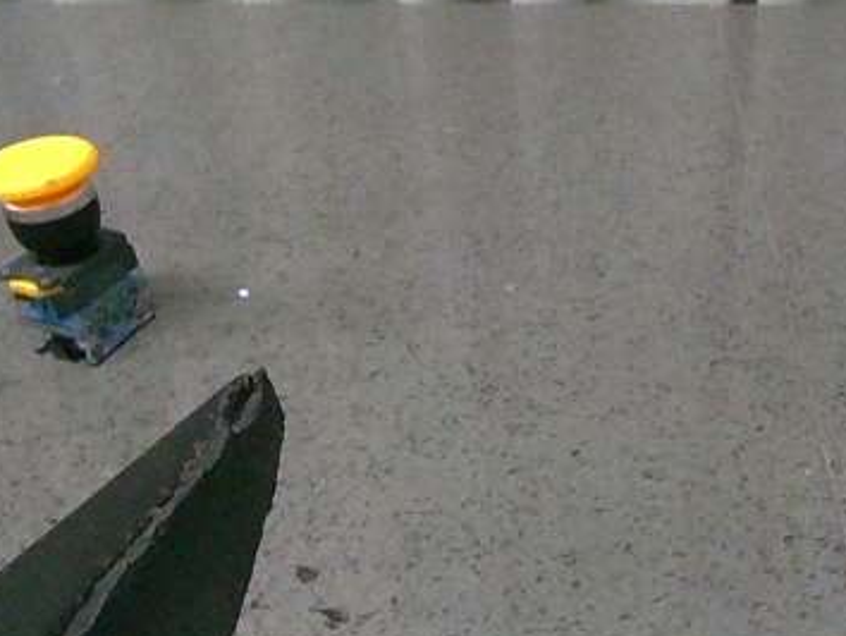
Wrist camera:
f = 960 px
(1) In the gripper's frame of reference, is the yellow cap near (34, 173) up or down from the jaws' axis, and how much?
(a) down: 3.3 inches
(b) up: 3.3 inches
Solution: a
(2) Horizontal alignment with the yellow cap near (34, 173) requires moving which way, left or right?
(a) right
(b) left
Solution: b
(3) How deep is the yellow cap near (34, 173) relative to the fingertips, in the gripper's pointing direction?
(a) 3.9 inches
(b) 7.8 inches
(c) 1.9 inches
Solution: b
